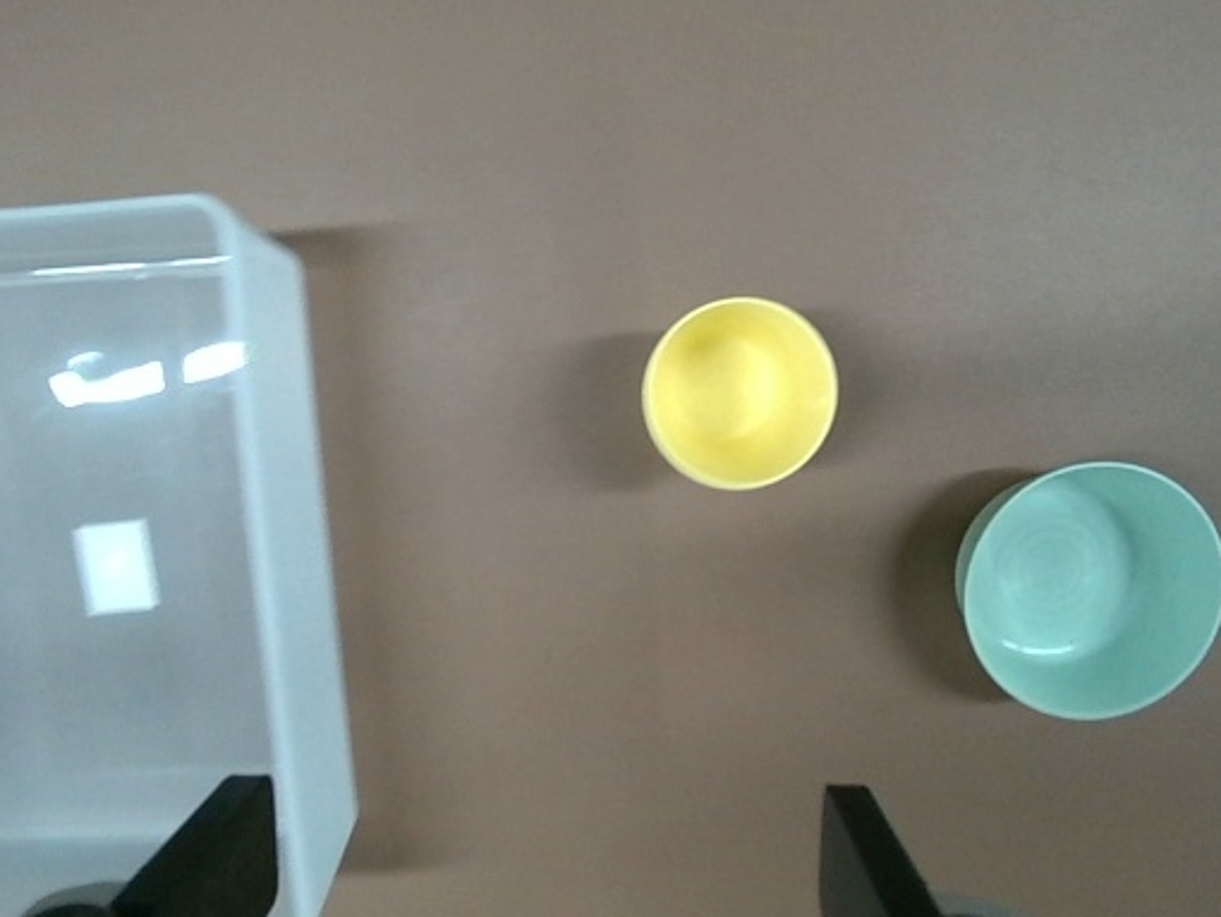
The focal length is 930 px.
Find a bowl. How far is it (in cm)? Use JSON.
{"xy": [1092, 571], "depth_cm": 46.1}
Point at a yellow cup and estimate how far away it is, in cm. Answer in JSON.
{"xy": [740, 384], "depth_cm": 45.2}
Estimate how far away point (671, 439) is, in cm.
43.1
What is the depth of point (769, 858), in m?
0.482
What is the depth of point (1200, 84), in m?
0.434
